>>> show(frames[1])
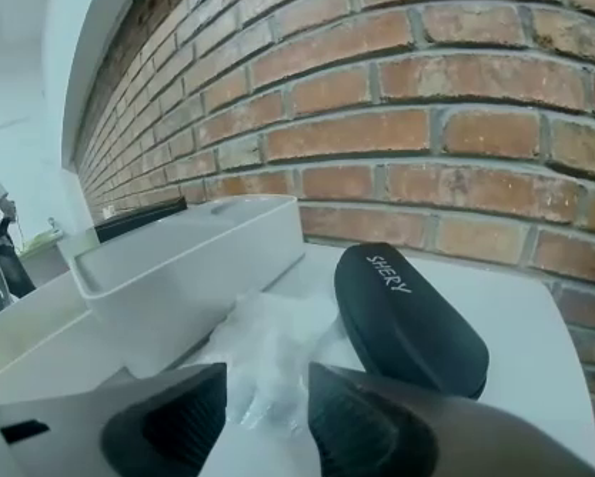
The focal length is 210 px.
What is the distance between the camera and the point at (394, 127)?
Around 227 mm.
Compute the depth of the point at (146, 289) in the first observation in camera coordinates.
Around 118 mm.
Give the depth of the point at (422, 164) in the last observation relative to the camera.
Around 226 mm.
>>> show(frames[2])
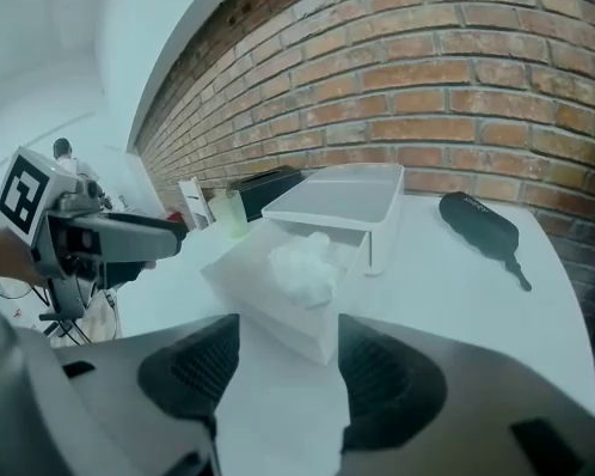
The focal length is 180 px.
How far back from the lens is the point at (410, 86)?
Around 263 mm.
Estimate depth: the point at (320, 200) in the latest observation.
Around 277 mm.
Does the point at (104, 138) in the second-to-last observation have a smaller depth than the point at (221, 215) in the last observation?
Nope.
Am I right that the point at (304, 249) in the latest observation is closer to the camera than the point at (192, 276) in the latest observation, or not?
Yep.
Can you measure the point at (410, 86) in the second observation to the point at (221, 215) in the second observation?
Around 492 mm.
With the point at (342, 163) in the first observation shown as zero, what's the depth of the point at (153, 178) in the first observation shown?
Around 293 mm.
